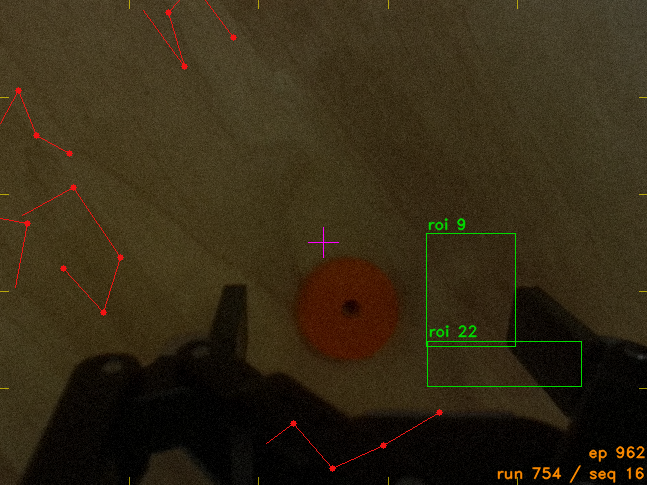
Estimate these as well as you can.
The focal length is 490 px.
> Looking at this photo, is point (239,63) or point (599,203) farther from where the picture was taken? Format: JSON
{"estimate": "point (599,203)"}
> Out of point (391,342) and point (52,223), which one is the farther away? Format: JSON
{"estimate": "point (391,342)"}
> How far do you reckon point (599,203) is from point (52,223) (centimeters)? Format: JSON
{"estimate_cm": 20.9}
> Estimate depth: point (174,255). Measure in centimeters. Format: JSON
{"estimate_cm": 16.9}
